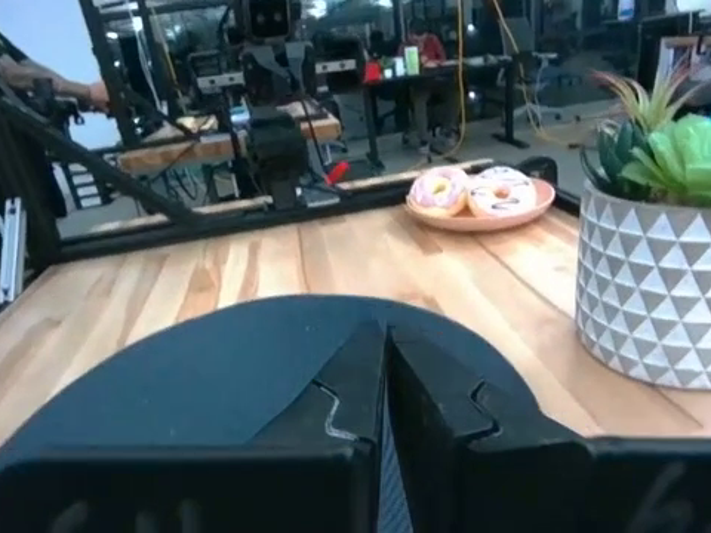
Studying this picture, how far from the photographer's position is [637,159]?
30.0 cm

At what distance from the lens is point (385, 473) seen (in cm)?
28.5

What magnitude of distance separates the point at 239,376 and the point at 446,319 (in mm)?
185

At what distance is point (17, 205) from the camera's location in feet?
2.145

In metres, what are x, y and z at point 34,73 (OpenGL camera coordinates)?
(-1.101, 0.664, -1.610)

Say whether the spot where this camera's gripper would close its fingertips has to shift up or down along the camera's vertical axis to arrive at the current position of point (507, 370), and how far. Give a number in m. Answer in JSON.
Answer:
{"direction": "down", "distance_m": 0.058}

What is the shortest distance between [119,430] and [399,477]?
0.209 metres

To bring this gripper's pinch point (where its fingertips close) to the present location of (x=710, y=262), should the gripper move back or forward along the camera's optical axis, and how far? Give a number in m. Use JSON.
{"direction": "forward", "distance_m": 0.170}

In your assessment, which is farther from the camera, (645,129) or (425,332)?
(425,332)

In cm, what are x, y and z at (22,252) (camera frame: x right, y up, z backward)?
(-45.8, 1.9, -64.8)

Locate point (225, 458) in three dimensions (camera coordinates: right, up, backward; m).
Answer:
(-0.009, -0.013, -0.033)

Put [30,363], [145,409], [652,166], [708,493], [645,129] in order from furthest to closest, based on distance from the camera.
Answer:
[30,363]
[145,409]
[645,129]
[652,166]
[708,493]

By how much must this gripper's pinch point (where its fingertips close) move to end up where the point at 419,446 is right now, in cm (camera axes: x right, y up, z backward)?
(0.2, -1.1, 3.2)

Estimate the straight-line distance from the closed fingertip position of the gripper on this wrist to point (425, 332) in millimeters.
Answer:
312

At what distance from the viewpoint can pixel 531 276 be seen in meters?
0.494

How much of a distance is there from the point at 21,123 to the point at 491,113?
462.3 centimetres

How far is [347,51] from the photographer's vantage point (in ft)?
1.744

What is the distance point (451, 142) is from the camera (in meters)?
4.634

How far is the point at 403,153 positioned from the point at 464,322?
435.3cm

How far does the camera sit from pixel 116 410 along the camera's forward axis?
368mm

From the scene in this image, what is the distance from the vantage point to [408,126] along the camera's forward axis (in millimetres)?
4681

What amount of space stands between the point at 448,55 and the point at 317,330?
4.472 meters

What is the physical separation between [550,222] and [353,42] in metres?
0.327

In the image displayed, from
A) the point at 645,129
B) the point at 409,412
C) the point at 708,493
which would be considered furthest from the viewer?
the point at 645,129

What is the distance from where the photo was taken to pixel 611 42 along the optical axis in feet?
13.696

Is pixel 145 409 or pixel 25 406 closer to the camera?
pixel 145 409

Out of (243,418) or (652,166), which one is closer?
(652,166)
